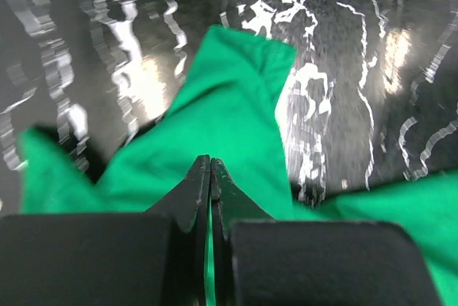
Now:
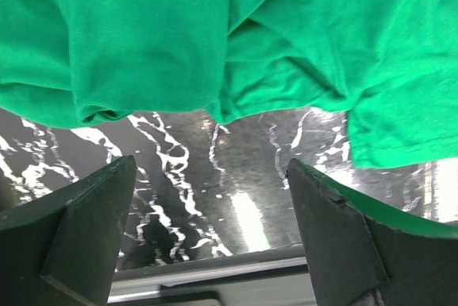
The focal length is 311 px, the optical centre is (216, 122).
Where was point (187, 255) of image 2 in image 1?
out of view
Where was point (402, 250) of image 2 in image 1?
on the gripper
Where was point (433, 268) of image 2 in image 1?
on the gripper
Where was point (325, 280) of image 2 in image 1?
on the gripper
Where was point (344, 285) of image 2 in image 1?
on the gripper
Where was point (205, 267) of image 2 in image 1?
out of view
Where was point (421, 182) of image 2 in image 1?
out of view
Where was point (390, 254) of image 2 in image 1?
on the gripper
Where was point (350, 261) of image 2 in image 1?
on the gripper
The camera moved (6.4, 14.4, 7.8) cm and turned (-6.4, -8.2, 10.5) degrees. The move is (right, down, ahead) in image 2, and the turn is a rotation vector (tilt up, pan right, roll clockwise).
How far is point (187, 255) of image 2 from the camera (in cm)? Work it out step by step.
In image 1: out of view, so can't triangulate
Depth ≈ 33.4 cm
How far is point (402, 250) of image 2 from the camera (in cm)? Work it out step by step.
In image 1: it moves with the camera, so can't triangulate
Depth ≈ 5.9 cm
